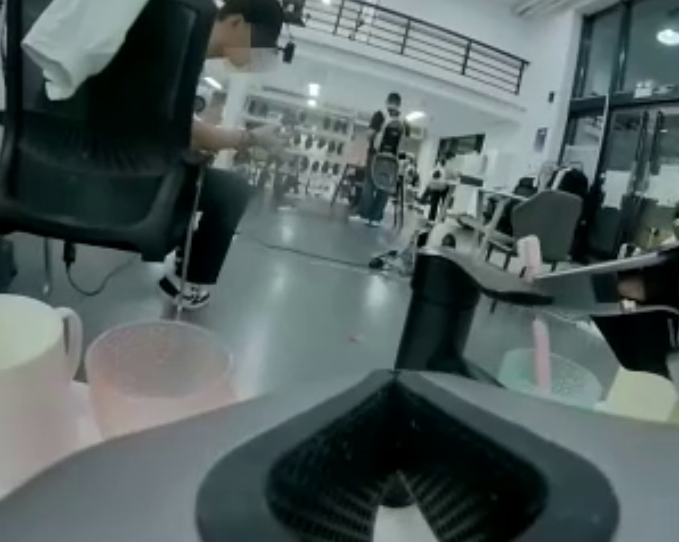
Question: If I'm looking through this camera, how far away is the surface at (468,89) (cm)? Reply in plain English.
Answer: From the lens, the surface at (468,89) is about 500.9 centimeters away.

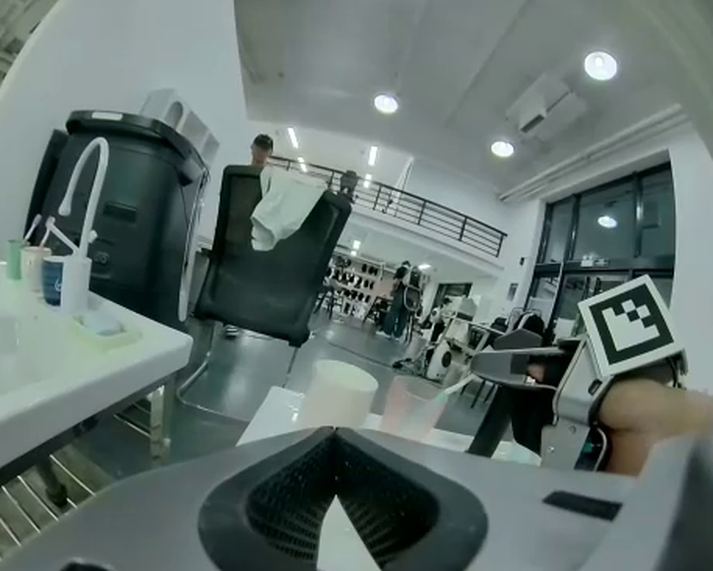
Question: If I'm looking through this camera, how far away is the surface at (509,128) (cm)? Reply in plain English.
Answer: From the lens, the surface at (509,128) is about 428.6 centimeters away.

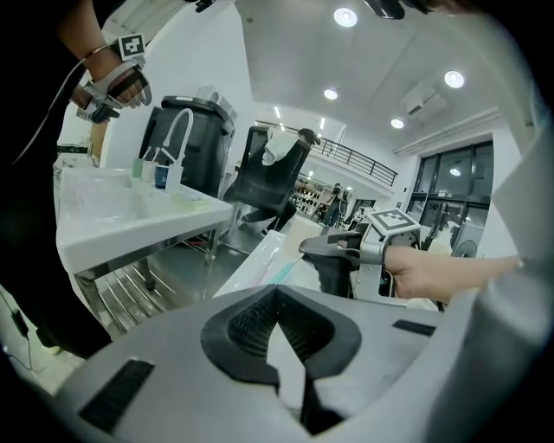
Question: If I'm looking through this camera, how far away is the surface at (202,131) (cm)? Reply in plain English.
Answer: From the lens, the surface at (202,131) is about 67.5 centimeters away.

